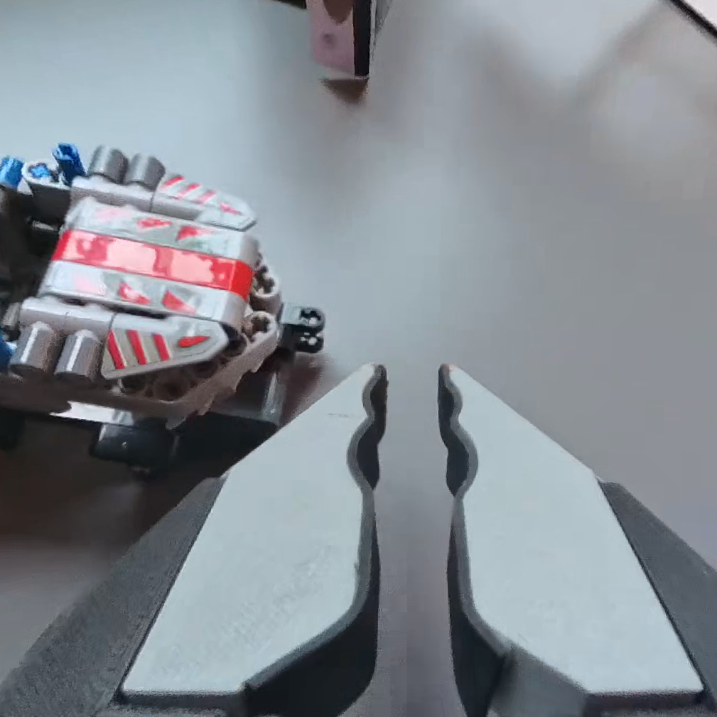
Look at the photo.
1. In this picture, how far from the camera is pixel (630, 443)?
A: 0.122 m B: 0.186 m C: 0.080 m
B
2. Straight-line distance, pixel (710, 151) to pixel (666, 629)?
A: 0.514 m B: 0.138 m C: 0.266 m
C
3. How much further away from here is pixel (404, 325) than pixel (1, 271)?
A: 0.031 m B: 0.048 m
B
4. Tell me the distance between pixel (630, 443) and pixel (1, 271).
A: 0.114 m B: 0.192 m C: 0.324 m D: 0.549 m
B
5. Of pixel (666, 629) and pixel (710, 151), which one is farther from the camera?
A: pixel (710, 151) B: pixel (666, 629)
A
6. What depth does the camera see pixel (702, 662) at?
A: 0.060 m B: 0.037 m
A
7. What depth does the camera see pixel (159, 385) at?
A: 0.138 m B: 0.249 m C: 0.452 m D: 0.076 m
A
